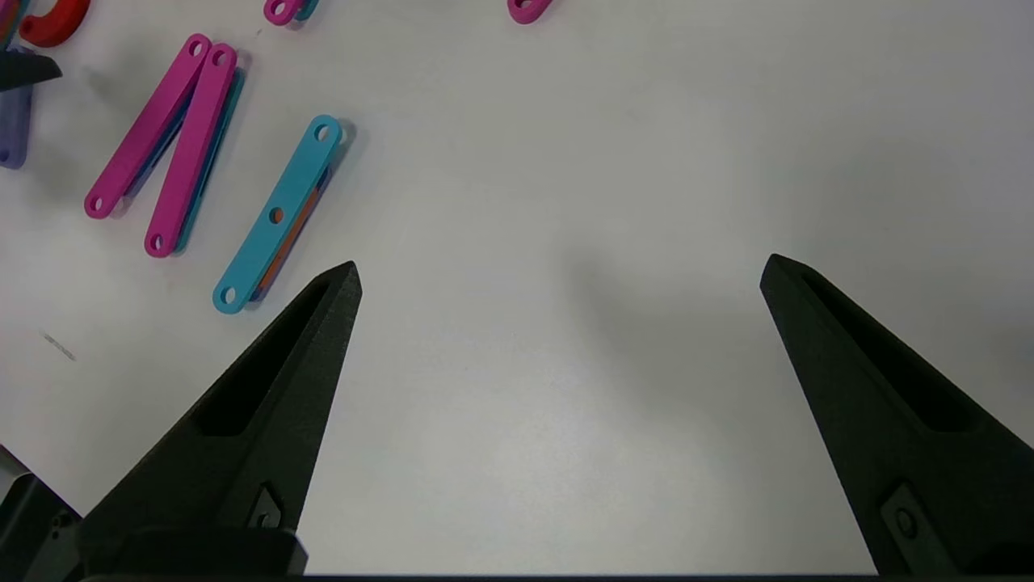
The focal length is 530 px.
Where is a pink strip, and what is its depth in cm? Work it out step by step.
Position in the image: (174, 90)
Opposite edges: (92, 216), (207, 38)
Size in pixels = sqrt((207 - 92)^2 + (216 - 38)^2) = 212 px
Real size: about 12.8 cm
Depth = focal length * real size / size in pixels = 530 * 12.8 / 212 = 32.0 cm
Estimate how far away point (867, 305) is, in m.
0.208
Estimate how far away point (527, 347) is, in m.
0.243
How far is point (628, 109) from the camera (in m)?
0.244
